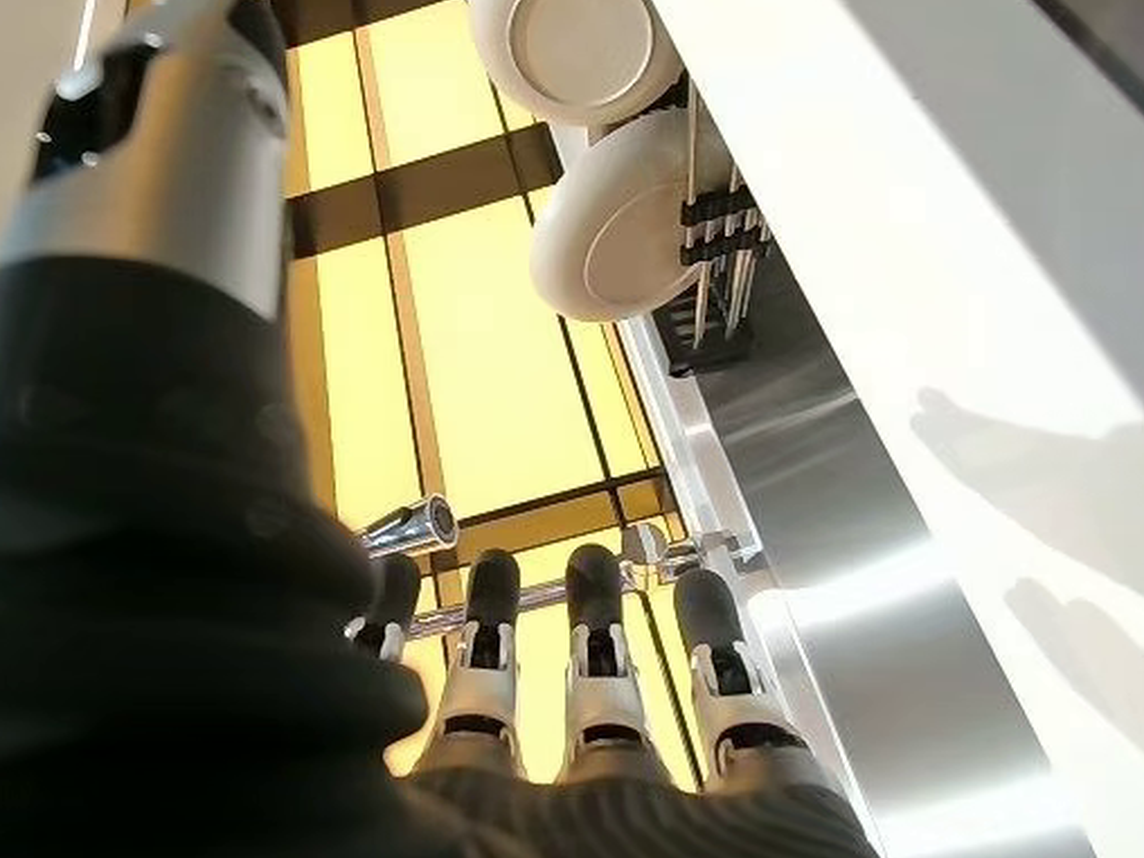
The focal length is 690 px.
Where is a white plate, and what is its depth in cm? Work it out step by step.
Pixel: (606, 228)
Endpoints: (536, 224), (678, 212)
Size in the image = √((678 - 536)² + (224 - 212)²) = 143 px
Real size ≈ 10.8 cm
Depth = focal length × real size / size in the image = 690 × 10.8 / 143 = 52.1 cm
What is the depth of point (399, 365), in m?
0.962
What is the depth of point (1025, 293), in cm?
14.7
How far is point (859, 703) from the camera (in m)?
0.543
